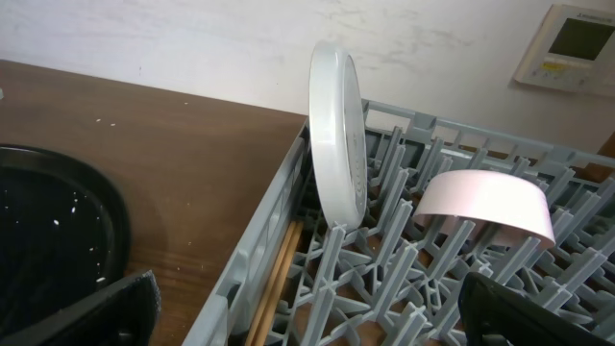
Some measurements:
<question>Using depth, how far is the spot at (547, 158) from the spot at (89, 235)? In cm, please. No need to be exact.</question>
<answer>~57 centimeters</answer>
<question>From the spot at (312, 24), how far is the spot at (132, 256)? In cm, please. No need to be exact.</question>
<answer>~45 centimeters</answer>
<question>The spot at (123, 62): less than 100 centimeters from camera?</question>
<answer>yes</answer>
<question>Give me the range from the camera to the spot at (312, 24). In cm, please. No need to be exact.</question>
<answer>~54 centimeters</answer>
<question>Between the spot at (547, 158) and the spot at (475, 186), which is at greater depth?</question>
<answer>the spot at (547, 158)</answer>
